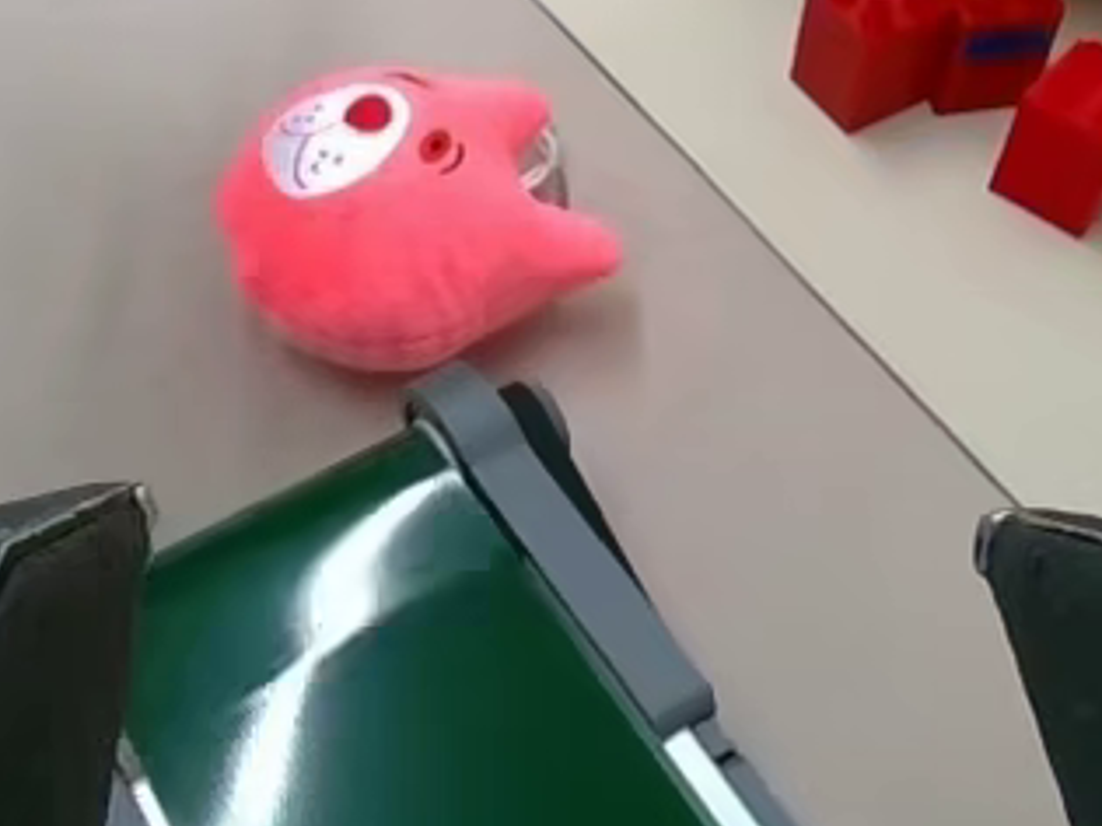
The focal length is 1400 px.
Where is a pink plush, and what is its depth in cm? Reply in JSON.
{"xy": [393, 239], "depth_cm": 33.3}
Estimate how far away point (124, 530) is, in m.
0.096
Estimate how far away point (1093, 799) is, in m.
0.090
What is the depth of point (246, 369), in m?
0.372
